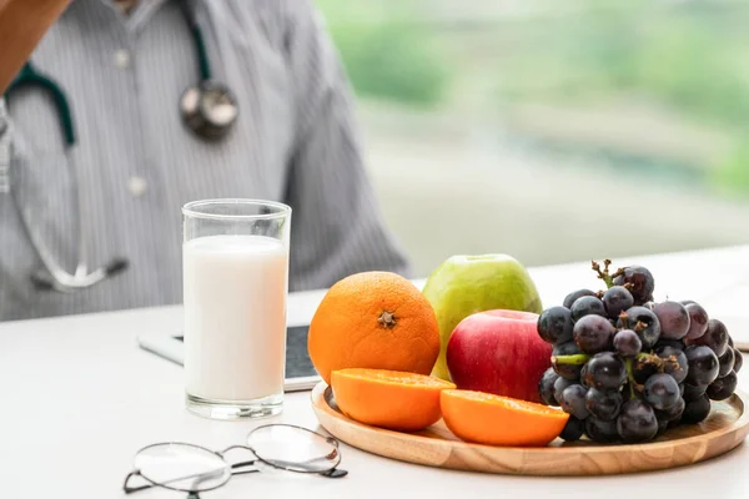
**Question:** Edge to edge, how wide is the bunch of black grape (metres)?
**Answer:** 0.109m

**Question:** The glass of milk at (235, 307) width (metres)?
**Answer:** 0.063m

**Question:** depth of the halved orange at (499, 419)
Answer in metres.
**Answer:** 0.980m

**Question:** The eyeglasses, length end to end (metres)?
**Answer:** 0.122m

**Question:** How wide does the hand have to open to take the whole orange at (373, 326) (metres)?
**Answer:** 0.080m

